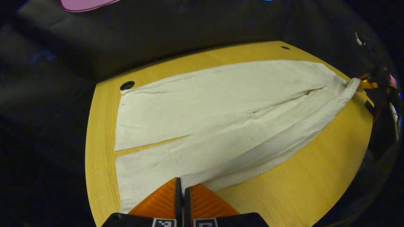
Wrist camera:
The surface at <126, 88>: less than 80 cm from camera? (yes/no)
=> yes
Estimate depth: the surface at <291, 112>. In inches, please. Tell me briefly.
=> Looking through the camera, the surface at <291, 112> is about 10.7 in away.
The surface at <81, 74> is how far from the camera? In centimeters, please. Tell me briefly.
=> The surface at <81, 74> is at a depth of 40.4 cm.
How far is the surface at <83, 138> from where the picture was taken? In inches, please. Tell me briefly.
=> From where the picture was taken, the surface at <83, 138> is about 19.6 in away.
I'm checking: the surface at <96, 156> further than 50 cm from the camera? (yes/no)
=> no
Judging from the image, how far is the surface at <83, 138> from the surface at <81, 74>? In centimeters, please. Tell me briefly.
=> As the crow flies, the surface at <83, 138> to the surface at <81, 74> is 33.7 cm.
